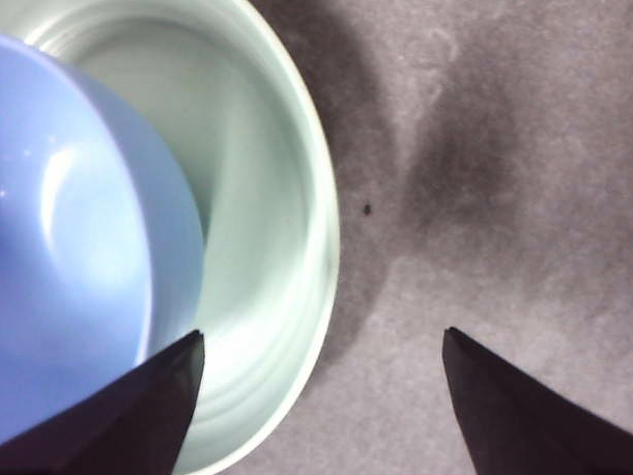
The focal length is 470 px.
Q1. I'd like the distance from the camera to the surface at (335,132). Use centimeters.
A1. Around 16.6 cm.

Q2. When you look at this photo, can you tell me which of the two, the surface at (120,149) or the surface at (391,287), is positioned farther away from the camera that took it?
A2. I think the surface at (391,287).

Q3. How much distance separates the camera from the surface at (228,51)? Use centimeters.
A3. Maybe 17.8 cm.

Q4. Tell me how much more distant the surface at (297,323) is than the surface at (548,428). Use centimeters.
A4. Around 9.4 cm, I think.

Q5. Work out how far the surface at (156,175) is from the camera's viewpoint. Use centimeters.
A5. It's roughly 13.8 cm from the lens.

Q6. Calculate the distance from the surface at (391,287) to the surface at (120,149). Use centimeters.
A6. Just about 9.6 cm.

